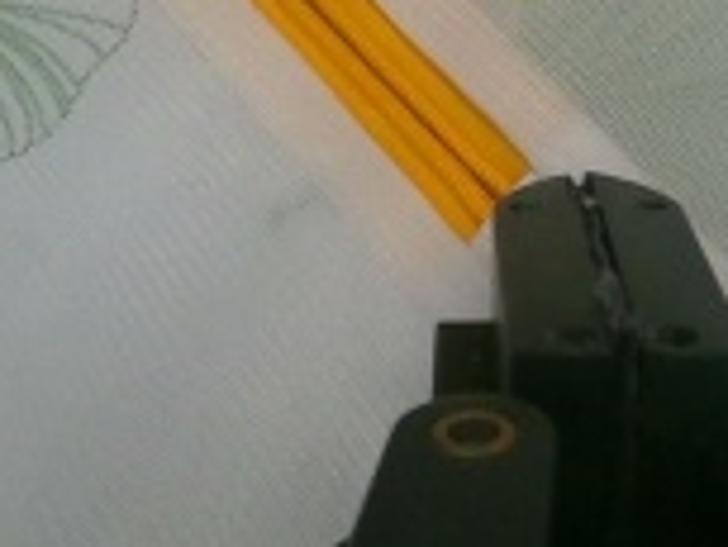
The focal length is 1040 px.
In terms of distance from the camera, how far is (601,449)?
0.070 metres

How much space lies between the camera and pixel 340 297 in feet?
0.362

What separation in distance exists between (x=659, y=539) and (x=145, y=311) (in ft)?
0.231

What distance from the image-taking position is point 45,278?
0.127 metres

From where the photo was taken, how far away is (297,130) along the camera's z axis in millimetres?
123

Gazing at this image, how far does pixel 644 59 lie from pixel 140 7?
6.4 cm

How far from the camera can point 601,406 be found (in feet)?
0.228

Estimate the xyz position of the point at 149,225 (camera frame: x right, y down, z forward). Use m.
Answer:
(-0.025, -0.006, 0.125)

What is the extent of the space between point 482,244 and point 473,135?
0.020 meters

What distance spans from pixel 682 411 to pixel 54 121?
0.091m

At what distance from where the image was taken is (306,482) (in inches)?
3.92

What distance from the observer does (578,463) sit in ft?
0.231

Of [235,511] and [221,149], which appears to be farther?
[221,149]

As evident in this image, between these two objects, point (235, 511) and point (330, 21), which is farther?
point (330, 21)

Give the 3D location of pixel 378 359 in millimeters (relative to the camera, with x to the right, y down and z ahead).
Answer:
(2, 8, 101)

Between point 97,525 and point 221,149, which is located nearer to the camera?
point 97,525

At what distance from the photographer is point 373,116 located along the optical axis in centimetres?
12.2

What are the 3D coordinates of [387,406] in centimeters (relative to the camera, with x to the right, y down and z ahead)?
(0.3, 1.2, 9.9)

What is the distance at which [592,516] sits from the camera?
0.071 meters
